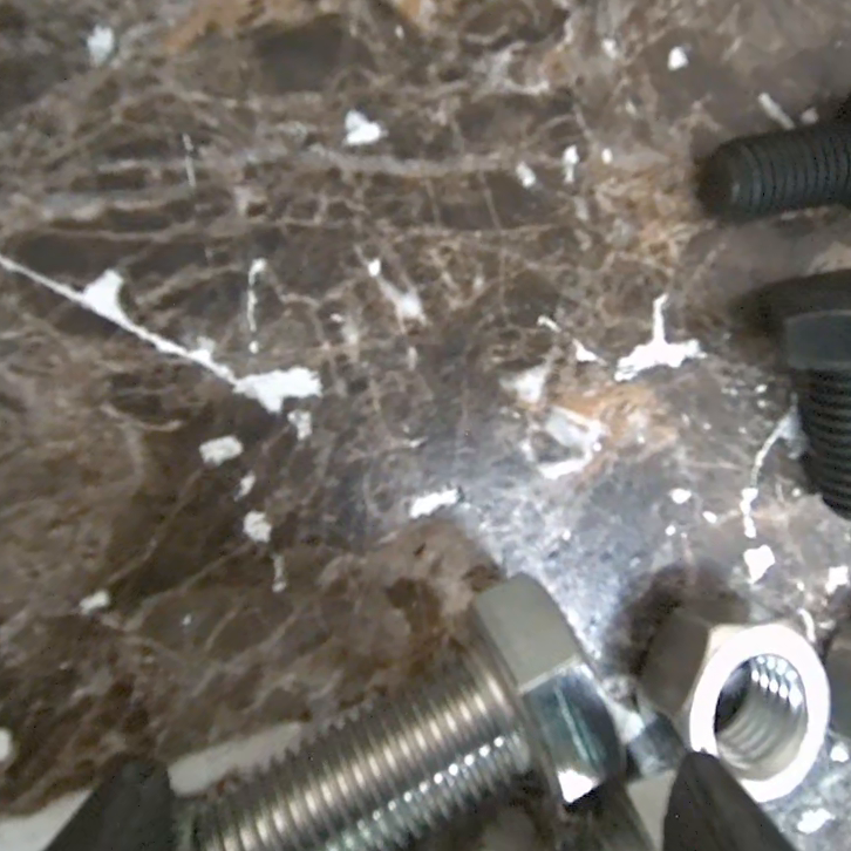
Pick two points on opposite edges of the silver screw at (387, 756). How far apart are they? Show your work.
True size ~ 5.0 cm
Endpoints: (195, 839), (591, 669)
Apparent size = sqrt((591 - 195)**2 + (839 - 669)**2) = 431 px
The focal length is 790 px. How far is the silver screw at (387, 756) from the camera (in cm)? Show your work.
Depth = focal length * true size / apparent size = 790 * 5.0 / 431 = 9.2 cm
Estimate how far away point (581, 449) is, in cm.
11.7
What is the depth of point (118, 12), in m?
0.098
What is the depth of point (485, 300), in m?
0.112
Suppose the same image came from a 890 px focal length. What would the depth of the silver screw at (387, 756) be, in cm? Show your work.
Depth = focal length * true size / apparent size = 890 * 5.0 / 431 = 10.3 cm
